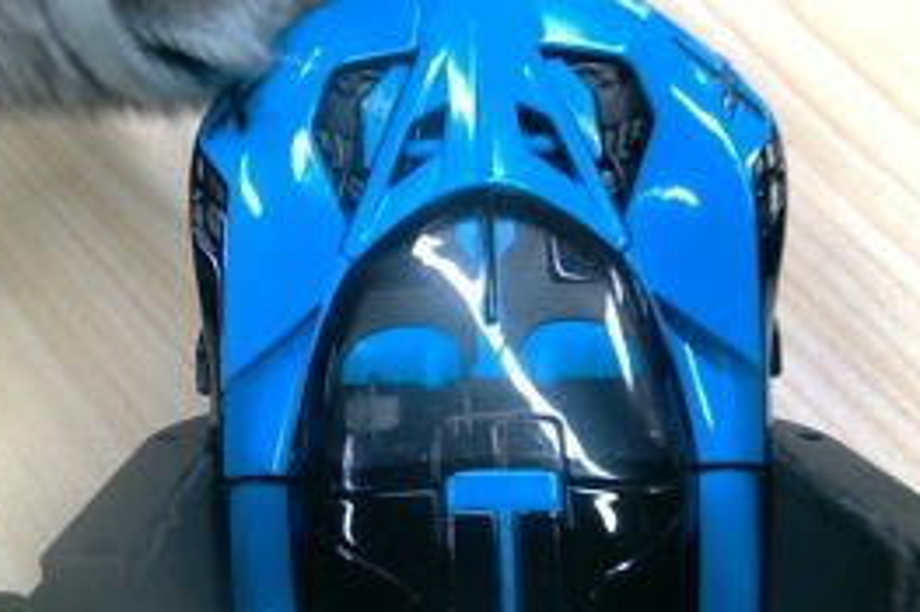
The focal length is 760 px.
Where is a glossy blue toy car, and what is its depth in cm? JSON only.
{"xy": [487, 183], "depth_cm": 7.5}
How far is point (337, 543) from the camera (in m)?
0.071
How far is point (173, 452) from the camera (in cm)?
8.0
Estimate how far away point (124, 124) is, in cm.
17.7
